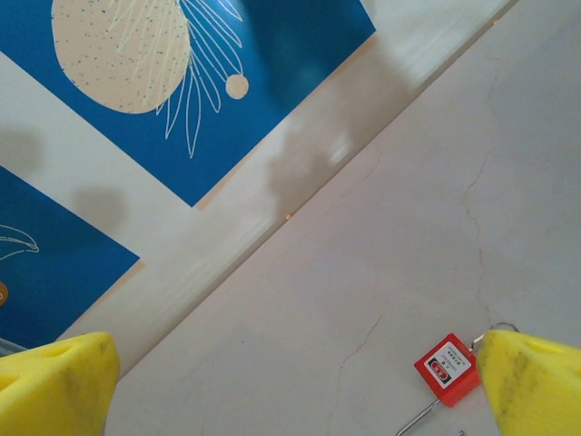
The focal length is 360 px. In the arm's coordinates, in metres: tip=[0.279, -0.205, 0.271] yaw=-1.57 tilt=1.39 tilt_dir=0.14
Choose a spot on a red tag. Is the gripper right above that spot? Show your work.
Red tag: at (446, 368)
Going straight down, the gripper lands: below the picture
Gap right in the picture ≈ -0.015 m
Gap up in the picture ≈ 0.101 m
Picture right, in the arm's axes = (cos(yaw), sin(yaw)) = (cos(-1.57), sin(-1.57)) = (0.001, -1.000)
Picture up, in the arm's axes = (-sin(yaw), cos(yaw)) = (1.000, 0.001)
Move = gap right * picture right + gap up * picture up = -0.015 * (0.001, -1.000) + 0.101 * (1.000, 0.001) = (0.101, 0.015) m
New position = tip + move = (0.279, -0.205) + (0.101, 0.015) = (0.380, -0.190) m
Length of the move = sqrt(0.101^2 + 0.015^2) = 0.102 m
Lined up (within 0.02 m)? 0.102 >= 0.02, so no
